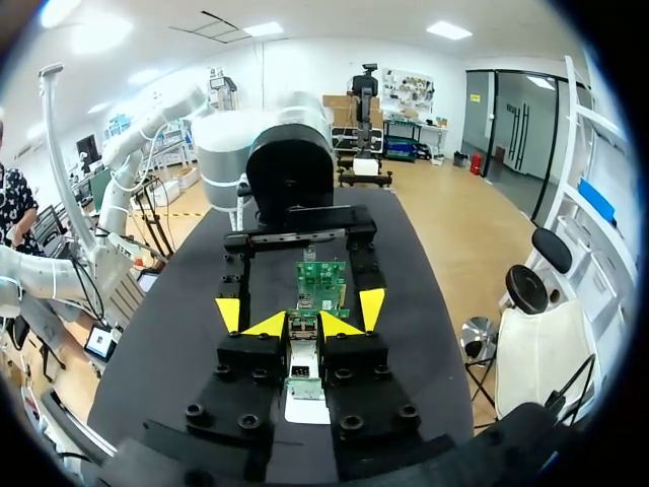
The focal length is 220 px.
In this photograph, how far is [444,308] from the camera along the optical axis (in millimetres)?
350

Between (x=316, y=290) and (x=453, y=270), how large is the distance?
5.121 ft

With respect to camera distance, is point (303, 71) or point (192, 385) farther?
point (303, 71)

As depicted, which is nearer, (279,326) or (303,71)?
(279,326)

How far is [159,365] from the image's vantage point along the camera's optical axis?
0.265 m

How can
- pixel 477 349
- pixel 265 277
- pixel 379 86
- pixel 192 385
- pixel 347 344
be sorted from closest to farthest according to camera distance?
pixel 347 344, pixel 192 385, pixel 265 277, pixel 477 349, pixel 379 86

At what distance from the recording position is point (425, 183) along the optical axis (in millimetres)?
2660

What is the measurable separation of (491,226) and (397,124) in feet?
8.029

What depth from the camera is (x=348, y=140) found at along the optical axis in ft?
10.590

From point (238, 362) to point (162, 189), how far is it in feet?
11.362

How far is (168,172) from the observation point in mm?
3419

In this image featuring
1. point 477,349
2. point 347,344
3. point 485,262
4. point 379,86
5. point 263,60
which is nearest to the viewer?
point 347,344

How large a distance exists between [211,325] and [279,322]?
0.332 metres

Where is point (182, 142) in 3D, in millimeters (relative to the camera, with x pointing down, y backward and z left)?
(-1657, -3009, 2266)

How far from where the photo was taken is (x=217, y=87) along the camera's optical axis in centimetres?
297.4

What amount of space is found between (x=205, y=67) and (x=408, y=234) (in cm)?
476.5

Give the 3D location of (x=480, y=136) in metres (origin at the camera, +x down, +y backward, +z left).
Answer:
(-2.019, -2.940, -3.406)

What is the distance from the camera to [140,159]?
0.593m

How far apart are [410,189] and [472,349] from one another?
2.102 metres

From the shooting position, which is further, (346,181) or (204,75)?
(204,75)

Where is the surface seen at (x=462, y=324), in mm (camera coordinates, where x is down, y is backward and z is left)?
(558, -1026, -967)

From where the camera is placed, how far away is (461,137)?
11.495 feet

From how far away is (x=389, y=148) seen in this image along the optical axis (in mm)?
3369
